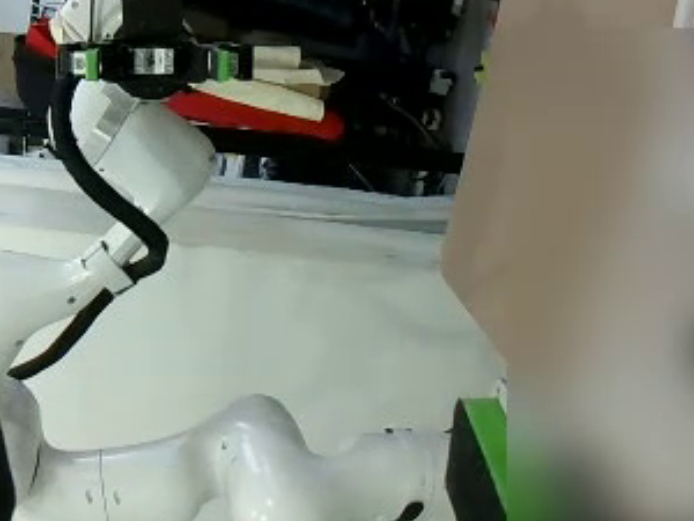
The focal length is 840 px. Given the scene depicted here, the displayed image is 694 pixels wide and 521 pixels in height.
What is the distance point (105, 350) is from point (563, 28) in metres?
1.506

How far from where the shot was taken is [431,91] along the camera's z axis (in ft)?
10.432

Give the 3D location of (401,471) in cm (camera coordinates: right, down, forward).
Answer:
(6.9, 25.1, 98.3)

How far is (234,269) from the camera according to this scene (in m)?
1.982

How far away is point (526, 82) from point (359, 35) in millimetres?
1183

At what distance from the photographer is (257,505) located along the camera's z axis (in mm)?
900

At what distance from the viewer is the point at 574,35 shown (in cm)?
77.5

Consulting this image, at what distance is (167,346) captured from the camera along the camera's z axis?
6.625 ft

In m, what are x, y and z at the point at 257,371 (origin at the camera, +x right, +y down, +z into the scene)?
(-0.221, 0.283, 2.107)

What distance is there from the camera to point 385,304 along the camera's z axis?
6.934 feet

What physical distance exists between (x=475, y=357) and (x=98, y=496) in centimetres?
145.7

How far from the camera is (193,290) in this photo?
1.978 meters

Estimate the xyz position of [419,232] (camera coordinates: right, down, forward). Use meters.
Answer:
(0.198, -0.073, 2.261)

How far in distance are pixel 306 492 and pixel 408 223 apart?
4.764ft

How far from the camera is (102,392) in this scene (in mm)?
2031

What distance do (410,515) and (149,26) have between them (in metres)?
0.663

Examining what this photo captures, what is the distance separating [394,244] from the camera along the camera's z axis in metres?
2.131
